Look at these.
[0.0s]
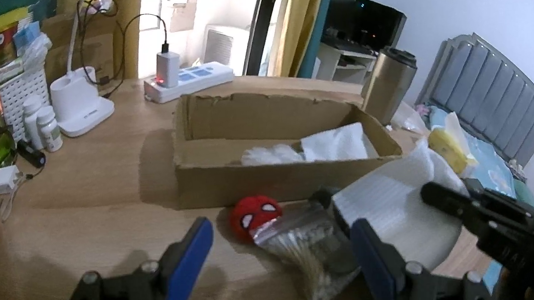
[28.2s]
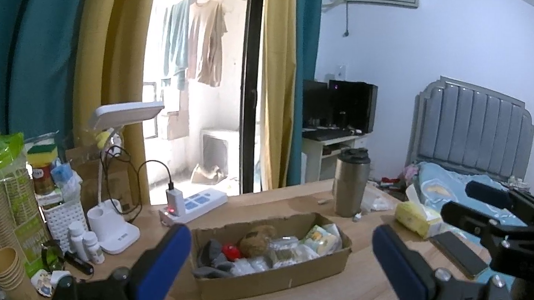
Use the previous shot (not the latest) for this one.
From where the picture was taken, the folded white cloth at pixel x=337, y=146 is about 31 centimeters away.
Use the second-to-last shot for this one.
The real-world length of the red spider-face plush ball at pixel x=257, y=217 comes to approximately 5 centimeters.
